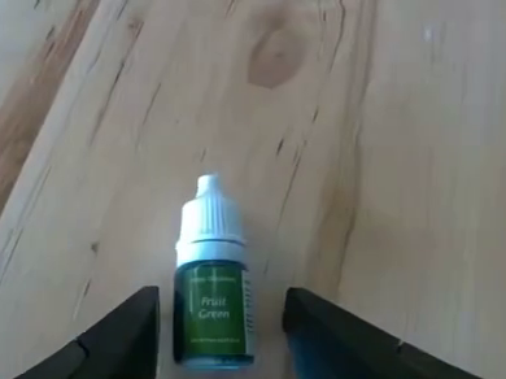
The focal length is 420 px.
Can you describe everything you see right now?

I see a small dropper-style bottle with a white cap and a green label reading 'Fruit Green', standing on a light wooden surface. My two dark gripper fingers are at the bottom of the view, one on either side of the bottle. The wood has visible grain, dark streaks and a brownish knot near the top.

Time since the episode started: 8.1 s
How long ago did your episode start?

My episode started 8.1 s ago.

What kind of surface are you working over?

I'm working over a light wooden surface with visible grain and knots.

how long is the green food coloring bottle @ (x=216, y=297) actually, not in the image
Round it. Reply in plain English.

It measures roughly 5 cm.

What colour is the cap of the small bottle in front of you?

The bottle's cap is white.

